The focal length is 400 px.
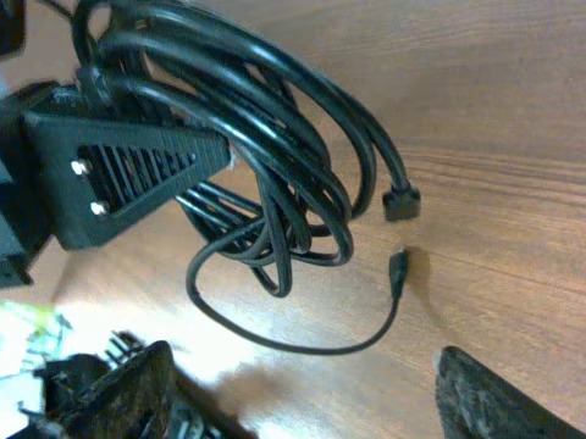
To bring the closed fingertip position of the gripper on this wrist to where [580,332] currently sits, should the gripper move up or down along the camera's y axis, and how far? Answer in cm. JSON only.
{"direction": "down", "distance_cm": 4.8}

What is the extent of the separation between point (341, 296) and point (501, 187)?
191 mm

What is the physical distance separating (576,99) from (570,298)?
0.175 m

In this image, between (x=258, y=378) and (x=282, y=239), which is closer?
(x=282, y=239)

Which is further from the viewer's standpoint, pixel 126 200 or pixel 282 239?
pixel 126 200

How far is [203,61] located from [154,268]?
60.2cm

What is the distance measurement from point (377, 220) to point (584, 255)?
188 mm

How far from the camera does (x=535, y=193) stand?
1.080 ft

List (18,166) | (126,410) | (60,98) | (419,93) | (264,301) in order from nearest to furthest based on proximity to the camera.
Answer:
(126,410) < (18,166) < (60,98) < (419,93) < (264,301)

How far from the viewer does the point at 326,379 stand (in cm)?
40.0

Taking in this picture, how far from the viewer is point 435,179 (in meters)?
0.396

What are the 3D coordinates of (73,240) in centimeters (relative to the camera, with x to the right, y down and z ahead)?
(-10.1, 1.0, 18.6)

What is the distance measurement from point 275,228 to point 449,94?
0.341 meters

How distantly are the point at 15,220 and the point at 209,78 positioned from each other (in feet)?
0.307

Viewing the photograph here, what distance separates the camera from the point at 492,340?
12.34 inches

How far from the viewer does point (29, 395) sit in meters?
0.393

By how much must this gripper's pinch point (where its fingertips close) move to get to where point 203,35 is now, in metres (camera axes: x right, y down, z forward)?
(-0.033, -0.094, 0.034)

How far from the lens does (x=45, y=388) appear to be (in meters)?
0.403

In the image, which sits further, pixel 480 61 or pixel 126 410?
pixel 480 61

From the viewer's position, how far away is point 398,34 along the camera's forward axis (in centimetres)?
49.9

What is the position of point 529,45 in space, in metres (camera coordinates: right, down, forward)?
(0.234, -0.172, 0.379)

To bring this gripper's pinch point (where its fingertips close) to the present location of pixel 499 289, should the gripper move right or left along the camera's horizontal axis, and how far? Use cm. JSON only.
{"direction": "right", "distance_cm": 16.9}

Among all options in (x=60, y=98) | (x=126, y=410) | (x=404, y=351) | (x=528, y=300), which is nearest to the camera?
(x=126, y=410)

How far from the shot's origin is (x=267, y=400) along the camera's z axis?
0.439 meters

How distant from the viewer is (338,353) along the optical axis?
0.400 meters

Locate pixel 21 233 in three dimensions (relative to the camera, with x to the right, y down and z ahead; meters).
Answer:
(-0.107, 0.006, 0.159)

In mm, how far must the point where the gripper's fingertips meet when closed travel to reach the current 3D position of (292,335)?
364
